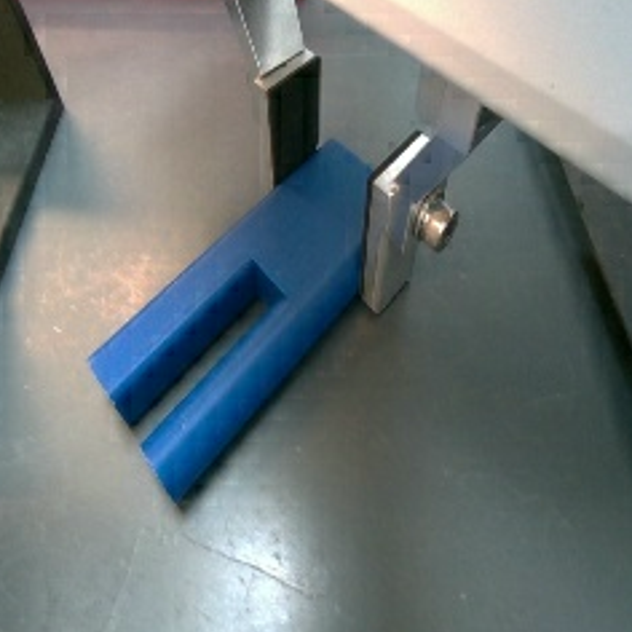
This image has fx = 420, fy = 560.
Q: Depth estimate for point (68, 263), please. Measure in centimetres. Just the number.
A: 14.8
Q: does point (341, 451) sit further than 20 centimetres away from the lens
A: no
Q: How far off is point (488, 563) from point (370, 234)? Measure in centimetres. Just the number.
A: 7.4
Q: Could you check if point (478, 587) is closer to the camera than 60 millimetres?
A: no
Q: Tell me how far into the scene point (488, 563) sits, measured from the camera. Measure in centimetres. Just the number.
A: 10.6
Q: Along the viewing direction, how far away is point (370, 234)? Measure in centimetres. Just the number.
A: 12.5
